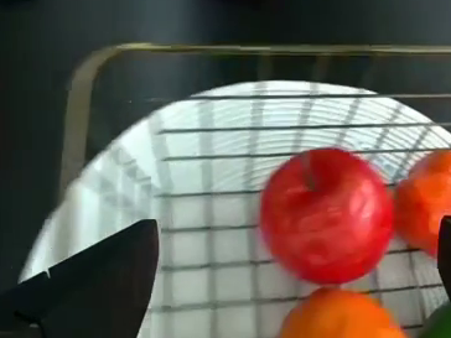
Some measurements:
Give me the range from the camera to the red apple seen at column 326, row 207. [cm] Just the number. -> 21.0
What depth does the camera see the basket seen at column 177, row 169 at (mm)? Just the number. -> 292
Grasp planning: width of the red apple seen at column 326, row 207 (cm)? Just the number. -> 7.2
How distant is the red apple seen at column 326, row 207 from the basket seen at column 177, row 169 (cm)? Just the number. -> 12.7
